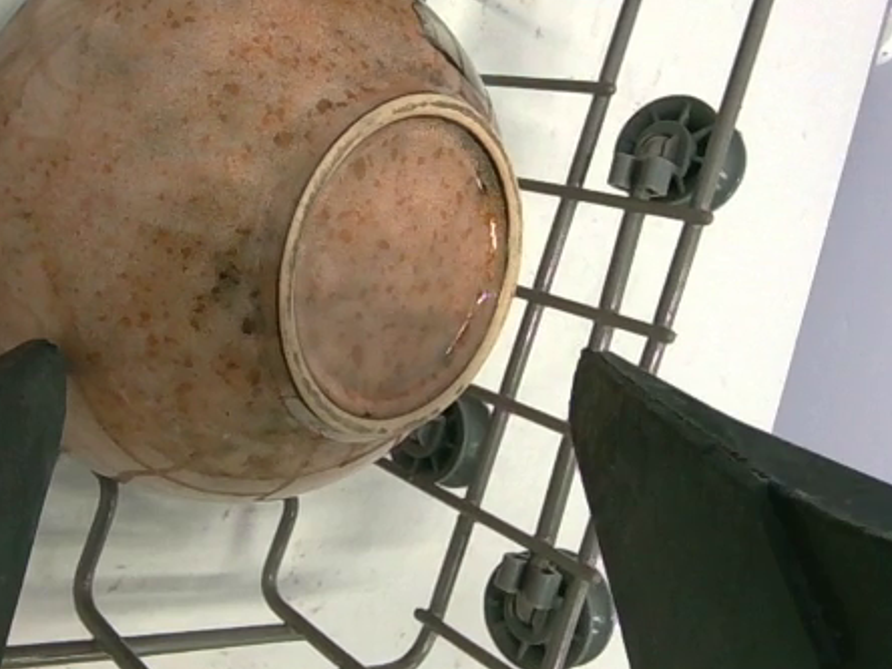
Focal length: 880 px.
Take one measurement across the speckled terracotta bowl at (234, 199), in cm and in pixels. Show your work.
Physical size ≈ 11.2 cm
Edge pixels: (25, 6), (434, 415)
Size in pixels = √((434 - 25)² + (415 - 6)²) = 578 px
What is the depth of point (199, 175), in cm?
14.4
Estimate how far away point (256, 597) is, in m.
0.26
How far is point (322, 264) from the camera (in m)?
0.15
